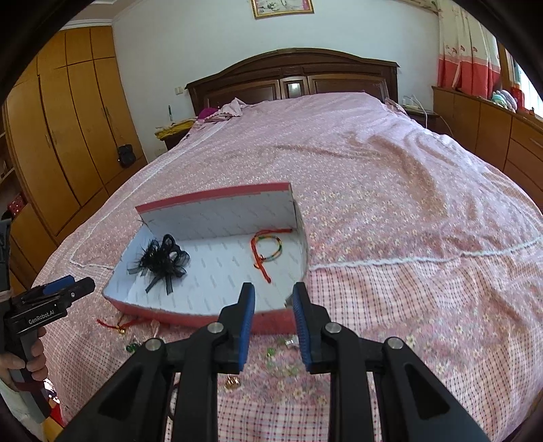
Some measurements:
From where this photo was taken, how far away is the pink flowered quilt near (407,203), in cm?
30.6 centimetres
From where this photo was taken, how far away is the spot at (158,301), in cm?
25.2 centimetres
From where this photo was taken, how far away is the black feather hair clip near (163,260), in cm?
27.2 centimetres
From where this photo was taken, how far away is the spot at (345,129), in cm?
71.5 centimetres
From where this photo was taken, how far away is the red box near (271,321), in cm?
17.9 centimetres
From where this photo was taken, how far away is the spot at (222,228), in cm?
32.9 centimetres
